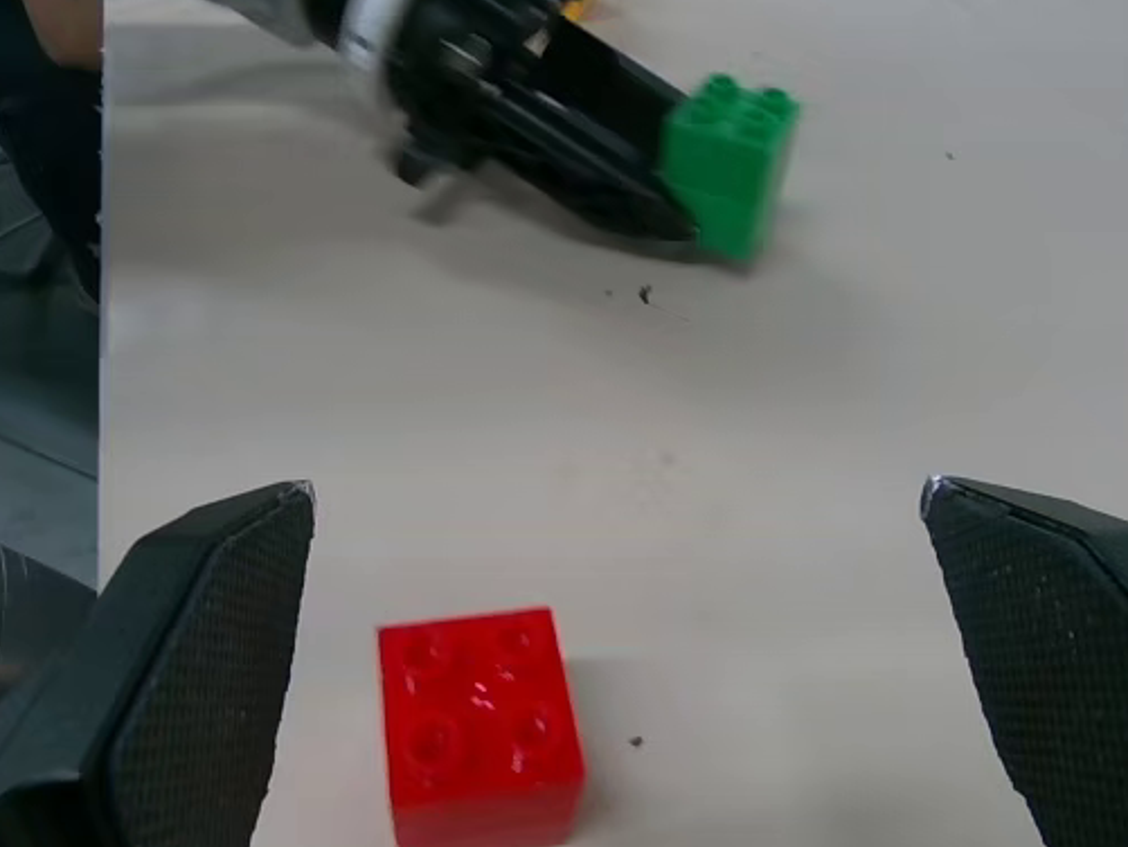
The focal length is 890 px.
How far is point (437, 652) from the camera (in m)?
0.15
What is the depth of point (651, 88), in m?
0.27
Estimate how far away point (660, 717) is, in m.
0.18
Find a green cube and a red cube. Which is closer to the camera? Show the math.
Green cube: at (730, 158), depth ~ 25.6 cm
Red cube: at (482, 733), depth ~ 14.0 cm
Depths: 14.0 < 25.6
Closer: red cube
